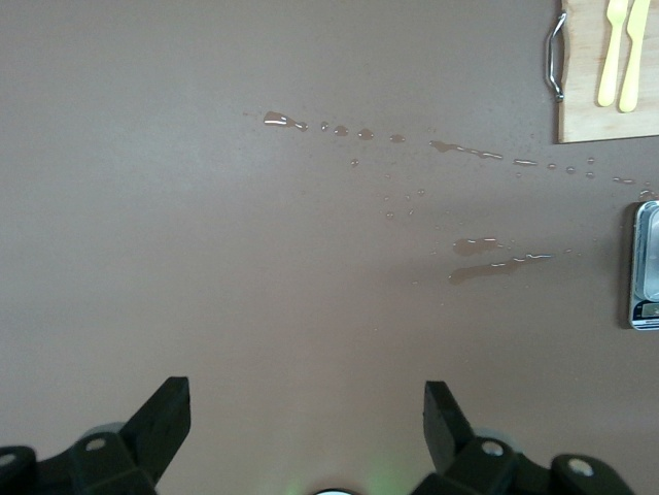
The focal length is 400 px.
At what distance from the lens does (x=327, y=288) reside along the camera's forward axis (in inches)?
25.01

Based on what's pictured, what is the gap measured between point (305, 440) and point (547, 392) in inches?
16.53

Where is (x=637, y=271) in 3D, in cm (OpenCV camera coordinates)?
(46.0, 3.0, 59.6)

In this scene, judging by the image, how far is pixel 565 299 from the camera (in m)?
0.636

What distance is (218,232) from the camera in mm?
618

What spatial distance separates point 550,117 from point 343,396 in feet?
1.776

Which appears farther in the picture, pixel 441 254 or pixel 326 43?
pixel 441 254

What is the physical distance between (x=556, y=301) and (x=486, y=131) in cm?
29.4

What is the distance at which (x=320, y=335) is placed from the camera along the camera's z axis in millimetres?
651

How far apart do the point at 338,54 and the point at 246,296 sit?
38.8cm

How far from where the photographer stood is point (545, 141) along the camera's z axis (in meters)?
0.587

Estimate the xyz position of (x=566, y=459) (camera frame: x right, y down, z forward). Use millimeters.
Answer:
(61, 54, 103)

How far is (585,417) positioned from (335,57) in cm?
71.3

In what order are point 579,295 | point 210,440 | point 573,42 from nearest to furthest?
point 573,42 < point 579,295 < point 210,440

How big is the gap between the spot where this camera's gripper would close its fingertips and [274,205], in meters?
0.471

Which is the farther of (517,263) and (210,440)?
(210,440)

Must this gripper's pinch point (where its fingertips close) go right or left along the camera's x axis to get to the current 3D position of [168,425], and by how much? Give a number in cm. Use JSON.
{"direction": "left", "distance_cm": 4.4}

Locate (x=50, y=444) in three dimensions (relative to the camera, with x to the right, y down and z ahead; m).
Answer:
(-0.493, 0.337, 0.692)

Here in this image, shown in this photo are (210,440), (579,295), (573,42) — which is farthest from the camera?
(210,440)

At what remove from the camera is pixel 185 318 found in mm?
646

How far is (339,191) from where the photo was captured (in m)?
0.604

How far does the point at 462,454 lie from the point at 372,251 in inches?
20.52

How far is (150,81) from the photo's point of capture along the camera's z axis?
574mm

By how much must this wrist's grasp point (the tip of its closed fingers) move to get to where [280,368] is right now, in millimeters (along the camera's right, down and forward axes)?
(-76, 131, 498)

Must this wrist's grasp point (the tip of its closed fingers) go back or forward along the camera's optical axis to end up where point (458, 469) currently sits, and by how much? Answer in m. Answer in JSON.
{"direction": "back", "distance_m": 0.069}

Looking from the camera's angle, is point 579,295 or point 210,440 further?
point 210,440

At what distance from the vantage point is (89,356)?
65.9 cm
